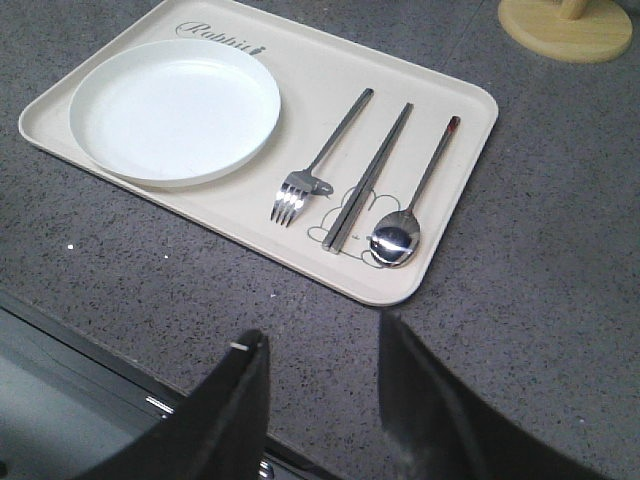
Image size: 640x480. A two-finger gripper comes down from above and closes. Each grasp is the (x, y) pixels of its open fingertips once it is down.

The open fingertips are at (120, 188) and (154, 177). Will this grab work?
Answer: No

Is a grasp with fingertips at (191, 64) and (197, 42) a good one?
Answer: Yes

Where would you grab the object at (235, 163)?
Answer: [[200, 162], [216, 204]]

